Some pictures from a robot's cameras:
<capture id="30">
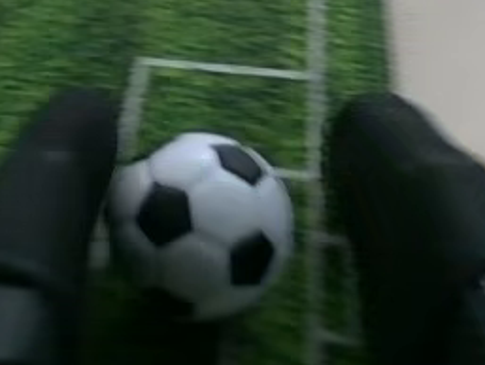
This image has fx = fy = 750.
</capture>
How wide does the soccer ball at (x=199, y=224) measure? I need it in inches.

about 1.0 inches

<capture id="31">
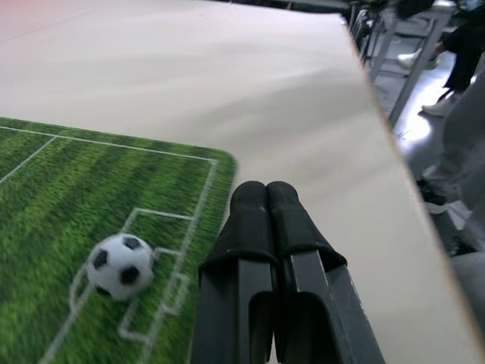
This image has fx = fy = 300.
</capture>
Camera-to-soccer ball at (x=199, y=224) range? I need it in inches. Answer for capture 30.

about 3.9 inches

